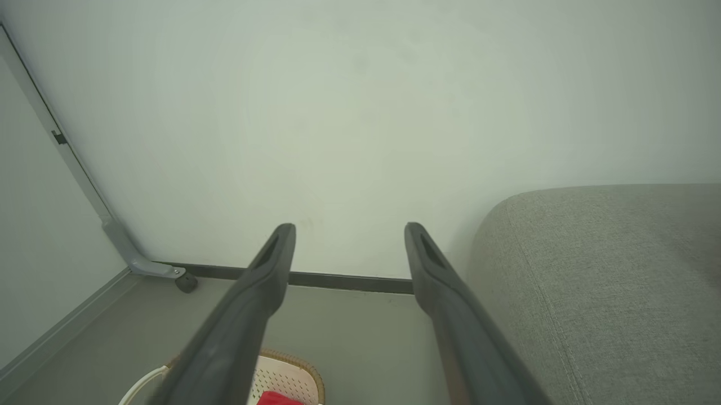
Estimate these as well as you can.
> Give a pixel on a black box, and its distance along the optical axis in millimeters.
The camera can't see the black box from here.
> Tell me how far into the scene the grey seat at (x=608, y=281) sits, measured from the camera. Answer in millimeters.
Approx. 250 mm
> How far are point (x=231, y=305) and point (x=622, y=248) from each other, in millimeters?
Approx. 365 mm
